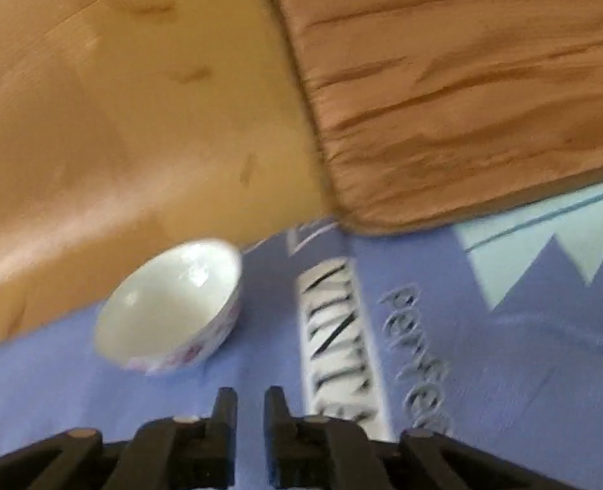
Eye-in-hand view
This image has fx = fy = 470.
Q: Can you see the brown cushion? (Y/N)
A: Y
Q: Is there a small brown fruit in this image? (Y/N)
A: N
